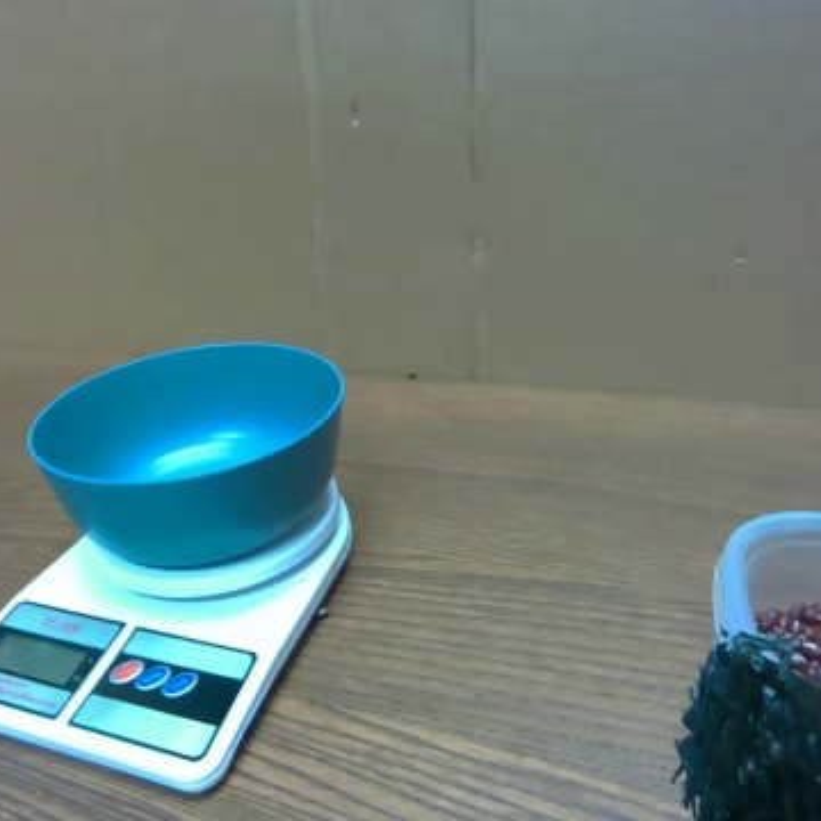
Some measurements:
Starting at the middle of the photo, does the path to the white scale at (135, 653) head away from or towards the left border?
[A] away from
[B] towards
B
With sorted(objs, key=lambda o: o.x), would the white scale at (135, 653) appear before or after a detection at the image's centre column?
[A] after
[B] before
B
